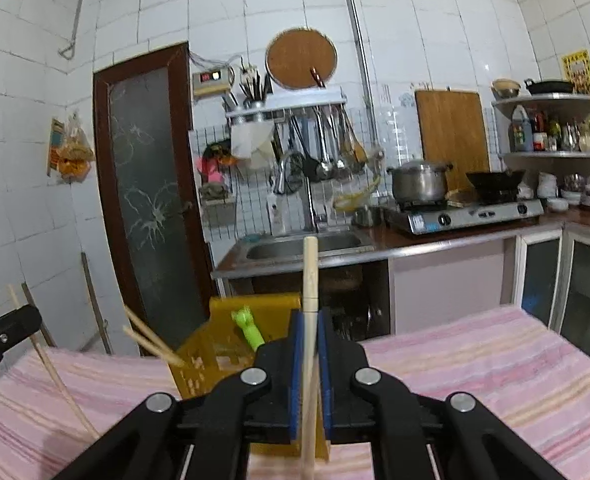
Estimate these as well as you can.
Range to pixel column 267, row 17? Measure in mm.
approximately 1364 millimetres
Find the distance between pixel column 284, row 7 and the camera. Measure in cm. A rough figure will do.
approximately 135 centimetres
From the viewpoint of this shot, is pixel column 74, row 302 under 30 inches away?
nope
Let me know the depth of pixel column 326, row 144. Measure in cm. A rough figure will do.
approximately 144 centimetres
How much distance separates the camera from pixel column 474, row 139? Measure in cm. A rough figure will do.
approximately 147 centimetres
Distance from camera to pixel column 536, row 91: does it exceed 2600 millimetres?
nope
